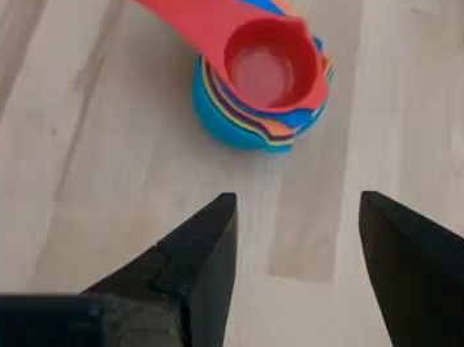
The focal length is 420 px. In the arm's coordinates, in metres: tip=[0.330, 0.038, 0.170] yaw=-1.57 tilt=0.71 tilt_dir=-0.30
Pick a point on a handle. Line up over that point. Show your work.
Handle: at (204, 12)
Going straight down, the gripper lands at: (206, 245)
Gap right in the picture: about -0.016 m
Gap up in the picture: about 0.125 m
Picture right, in the arm's axes = (cos(yaw), sin(yaw)) = (cos(-1.57), sin(-1.57)) = (0.001, -1.000)
Picture up, in the arm's axes = (-sin(yaw), cos(yaw)) = (1.000, 0.001)
Move = gap right * picture right + gap up * picture up = -0.016 * (0.001, -1.000) + 0.125 * (1.000, 0.001) = (0.125, 0.016) m
New position = tip + move = (0.330, 0.038) + (0.125, 0.016) = (0.455, 0.054) m
Length of the move = sqrt(0.125^2 + 0.016^2) = 0.126 m
Already lined up (within 0.02 m)? 0.126 >= 0.02, so no
